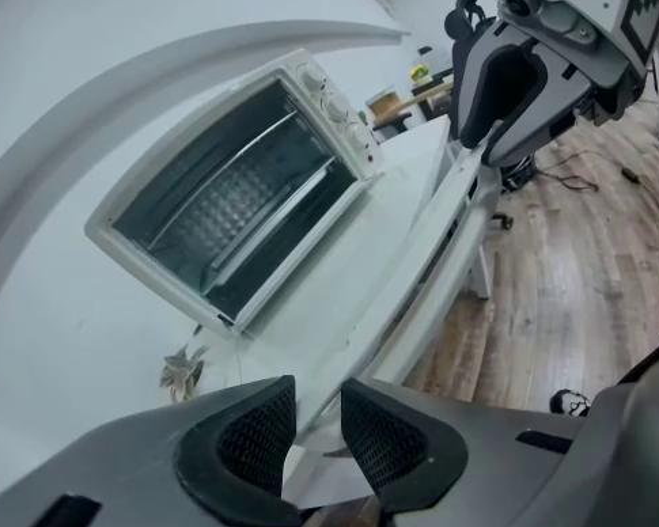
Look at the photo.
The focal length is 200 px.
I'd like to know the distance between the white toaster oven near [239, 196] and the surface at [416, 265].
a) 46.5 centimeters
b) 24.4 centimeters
a

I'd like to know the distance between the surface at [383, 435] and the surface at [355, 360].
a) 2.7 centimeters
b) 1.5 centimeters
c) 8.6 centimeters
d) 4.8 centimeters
d

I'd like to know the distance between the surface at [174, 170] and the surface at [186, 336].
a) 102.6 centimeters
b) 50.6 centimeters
b

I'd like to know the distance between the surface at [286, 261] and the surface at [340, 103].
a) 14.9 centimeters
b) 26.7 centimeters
b

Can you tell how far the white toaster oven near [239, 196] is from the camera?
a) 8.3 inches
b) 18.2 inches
b

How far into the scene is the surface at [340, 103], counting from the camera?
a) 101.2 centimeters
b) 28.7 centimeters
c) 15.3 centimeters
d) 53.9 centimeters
b

